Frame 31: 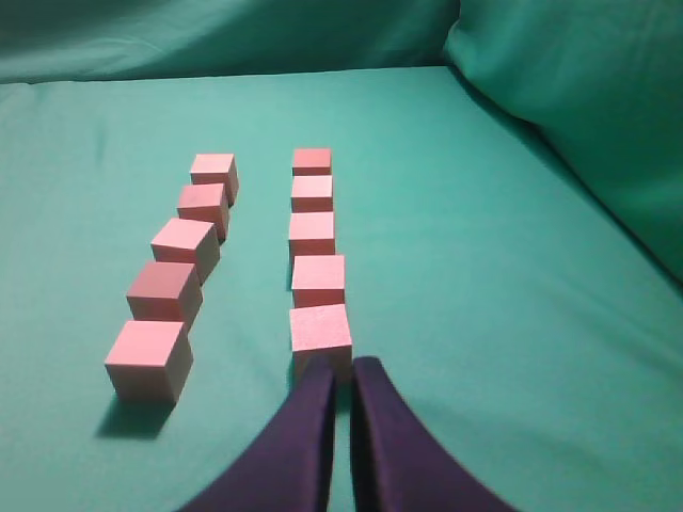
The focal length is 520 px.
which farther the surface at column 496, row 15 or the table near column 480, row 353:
surface at column 496, row 15
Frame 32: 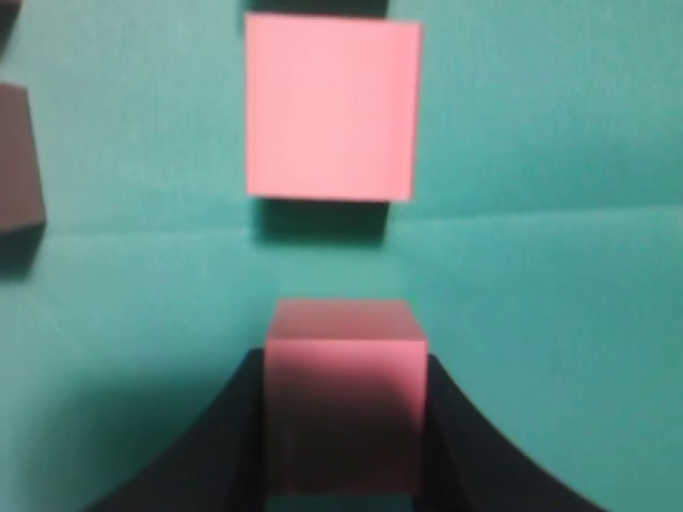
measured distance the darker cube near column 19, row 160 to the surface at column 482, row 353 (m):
0.115
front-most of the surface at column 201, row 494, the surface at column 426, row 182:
surface at column 201, row 494
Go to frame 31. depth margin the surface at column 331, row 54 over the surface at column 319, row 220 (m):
0.333
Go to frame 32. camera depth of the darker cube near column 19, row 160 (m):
0.112
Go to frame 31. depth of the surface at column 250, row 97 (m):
0.582
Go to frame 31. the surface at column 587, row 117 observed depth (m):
0.385
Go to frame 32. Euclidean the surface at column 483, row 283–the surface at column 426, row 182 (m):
0.029
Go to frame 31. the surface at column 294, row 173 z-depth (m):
0.409
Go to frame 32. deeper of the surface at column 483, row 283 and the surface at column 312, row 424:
surface at column 483, row 283
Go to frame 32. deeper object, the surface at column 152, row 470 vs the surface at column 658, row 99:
surface at column 658, row 99
